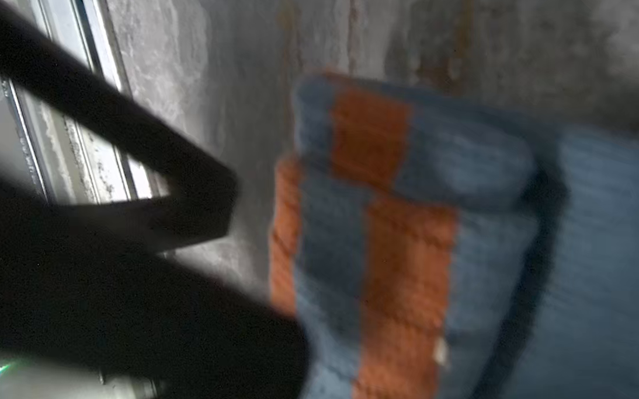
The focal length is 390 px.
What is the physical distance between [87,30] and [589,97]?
16.5cm

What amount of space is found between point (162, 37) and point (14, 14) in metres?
0.06

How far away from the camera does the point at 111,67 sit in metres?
0.15

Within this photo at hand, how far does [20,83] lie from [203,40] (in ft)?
0.16

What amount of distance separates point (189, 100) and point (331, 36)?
0.06 metres

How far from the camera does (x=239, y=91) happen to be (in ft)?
0.35

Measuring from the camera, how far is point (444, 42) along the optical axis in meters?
0.07

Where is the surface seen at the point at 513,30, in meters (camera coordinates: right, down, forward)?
(0.032, -0.026, 0.063)

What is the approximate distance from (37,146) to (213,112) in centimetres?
12.2

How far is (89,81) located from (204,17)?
0.04 metres

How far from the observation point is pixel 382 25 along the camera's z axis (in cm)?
7.7

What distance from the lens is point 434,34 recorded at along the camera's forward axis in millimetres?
71

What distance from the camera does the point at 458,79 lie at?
70 millimetres

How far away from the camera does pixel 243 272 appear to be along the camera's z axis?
0.12 meters

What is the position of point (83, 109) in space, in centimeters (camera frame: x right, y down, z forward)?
(-4.5, -1.6, 7.6)

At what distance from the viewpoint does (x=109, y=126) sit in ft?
0.26

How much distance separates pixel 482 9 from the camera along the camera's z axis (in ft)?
0.21

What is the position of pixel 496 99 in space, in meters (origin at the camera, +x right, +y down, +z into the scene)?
(0.030, -0.016, 0.067)
